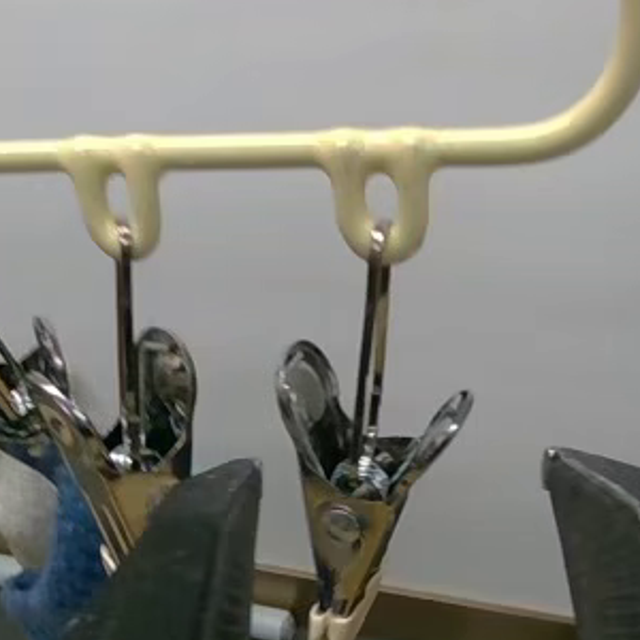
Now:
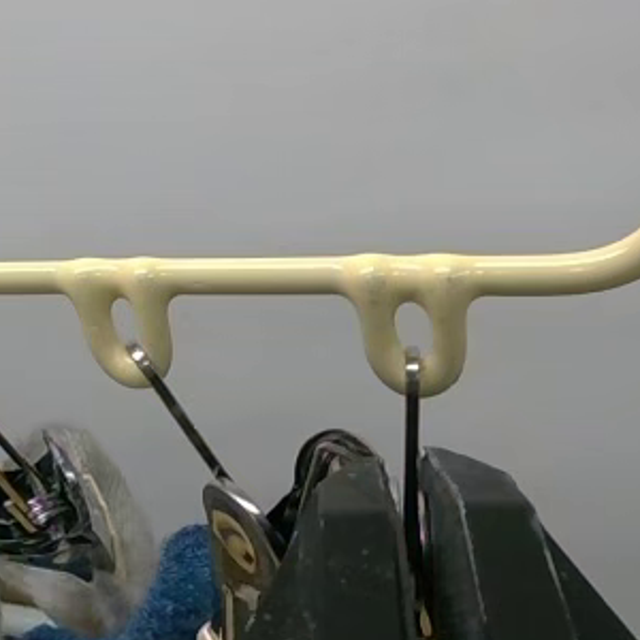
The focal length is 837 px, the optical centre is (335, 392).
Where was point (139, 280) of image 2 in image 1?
moved
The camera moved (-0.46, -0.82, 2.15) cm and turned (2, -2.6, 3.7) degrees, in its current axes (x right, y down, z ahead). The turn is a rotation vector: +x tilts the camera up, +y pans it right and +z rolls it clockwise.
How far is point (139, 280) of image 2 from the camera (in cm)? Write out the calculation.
In image 1: it moved, so can't triangulate
Depth by eye ≈ 15.4 cm
